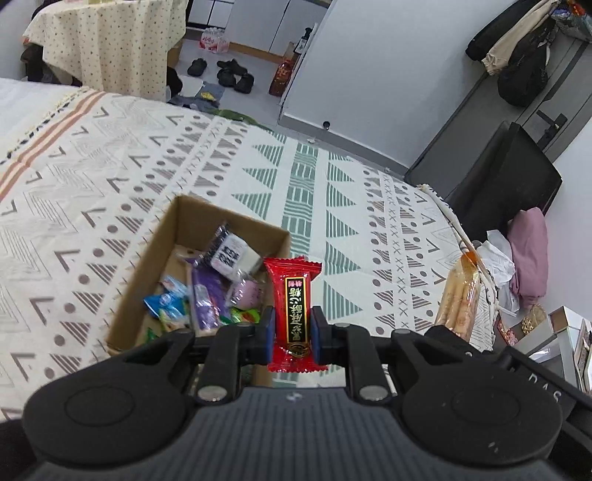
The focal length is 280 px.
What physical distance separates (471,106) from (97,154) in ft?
5.621

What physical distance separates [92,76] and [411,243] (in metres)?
0.988

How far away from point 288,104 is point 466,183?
1174mm

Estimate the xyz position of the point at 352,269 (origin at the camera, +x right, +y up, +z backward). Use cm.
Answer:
(10.3, -3.9, -47.1)

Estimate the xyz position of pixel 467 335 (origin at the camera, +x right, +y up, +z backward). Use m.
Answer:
(0.123, -0.063, -0.159)

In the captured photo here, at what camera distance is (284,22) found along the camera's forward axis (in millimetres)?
1867

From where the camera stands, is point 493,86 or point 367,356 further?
point 493,86

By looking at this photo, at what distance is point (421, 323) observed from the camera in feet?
1.479

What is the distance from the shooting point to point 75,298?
0.266 metres

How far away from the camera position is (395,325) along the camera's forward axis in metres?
0.434

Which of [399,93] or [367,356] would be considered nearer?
[367,356]

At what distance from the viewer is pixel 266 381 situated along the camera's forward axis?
0.223 metres

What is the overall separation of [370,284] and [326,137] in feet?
4.330

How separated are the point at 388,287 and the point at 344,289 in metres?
0.097

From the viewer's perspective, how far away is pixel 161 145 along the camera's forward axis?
0.493 metres

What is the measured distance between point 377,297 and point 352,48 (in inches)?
52.77

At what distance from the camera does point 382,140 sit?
5.191 feet

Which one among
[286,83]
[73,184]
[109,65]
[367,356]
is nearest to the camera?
[367,356]

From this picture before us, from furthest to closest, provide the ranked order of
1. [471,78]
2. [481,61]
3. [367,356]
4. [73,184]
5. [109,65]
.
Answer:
[471,78]
[481,61]
[109,65]
[73,184]
[367,356]

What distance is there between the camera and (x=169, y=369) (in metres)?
0.066

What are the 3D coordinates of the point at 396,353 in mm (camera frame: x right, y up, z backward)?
(36, -38, -87)

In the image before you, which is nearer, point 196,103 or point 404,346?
point 404,346

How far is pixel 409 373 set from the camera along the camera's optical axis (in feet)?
0.234
